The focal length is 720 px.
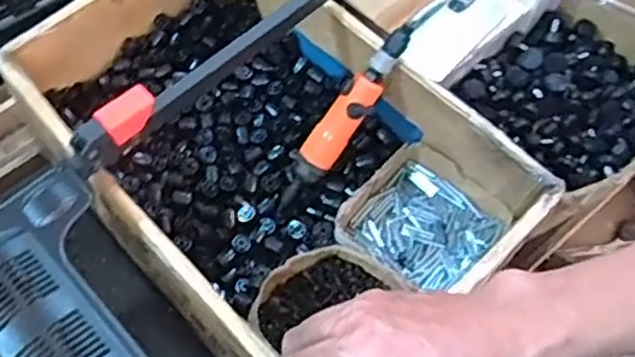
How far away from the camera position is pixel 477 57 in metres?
0.934

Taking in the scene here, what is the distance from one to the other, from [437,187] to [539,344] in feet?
1.408

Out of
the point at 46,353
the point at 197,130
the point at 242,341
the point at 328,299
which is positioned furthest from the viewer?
the point at 197,130

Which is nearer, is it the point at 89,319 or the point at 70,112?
the point at 89,319

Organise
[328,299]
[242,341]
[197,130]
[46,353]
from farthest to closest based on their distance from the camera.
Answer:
[197,130] → [328,299] → [242,341] → [46,353]

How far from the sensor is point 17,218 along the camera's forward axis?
0.595 meters

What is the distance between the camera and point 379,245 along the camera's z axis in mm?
842

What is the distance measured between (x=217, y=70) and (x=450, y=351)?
52.2 centimetres

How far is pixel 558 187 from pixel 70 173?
1.518 feet

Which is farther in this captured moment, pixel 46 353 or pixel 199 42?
pixel 199 42

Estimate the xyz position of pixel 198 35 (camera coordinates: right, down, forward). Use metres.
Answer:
(-0.159, -0.191, 0.938)

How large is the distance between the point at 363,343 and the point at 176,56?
0.553 metres

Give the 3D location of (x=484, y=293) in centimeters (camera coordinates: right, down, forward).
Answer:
(10.1, 7.1, 46.7)

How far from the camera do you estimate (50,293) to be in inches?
22.17

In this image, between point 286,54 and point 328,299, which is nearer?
point 328,299

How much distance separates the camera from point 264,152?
87.2cm

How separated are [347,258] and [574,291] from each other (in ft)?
1.176

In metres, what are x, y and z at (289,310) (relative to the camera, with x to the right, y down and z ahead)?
(-0.033, 0.140, 0.773)

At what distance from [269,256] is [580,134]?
0.413 meters

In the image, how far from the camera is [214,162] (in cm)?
85.8

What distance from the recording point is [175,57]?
88.4 centimetres

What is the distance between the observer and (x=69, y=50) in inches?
30.82

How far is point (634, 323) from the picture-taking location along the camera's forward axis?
0.436 m
